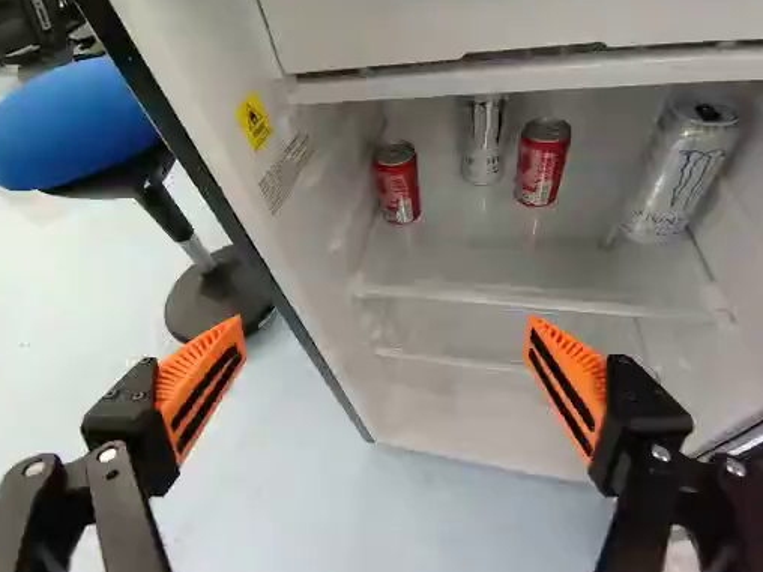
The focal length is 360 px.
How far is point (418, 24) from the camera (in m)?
0.214
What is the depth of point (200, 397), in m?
0.142
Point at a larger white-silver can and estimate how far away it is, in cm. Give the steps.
Pixel: (682, 171)
Opposite edges: (650, 242), (710, 102)
Size in pixels = sqrt((710 - 650)^2 + (242 - 102)^2) = 152 px
Physical size: about 14.7 cm
Distance from the camera = focal length * physical size / size in pixels = 360 * 14.7 / 152 = 34.8 cm
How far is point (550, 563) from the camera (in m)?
0.513
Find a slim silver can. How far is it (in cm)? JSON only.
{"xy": [485, 143], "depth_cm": 47.7}
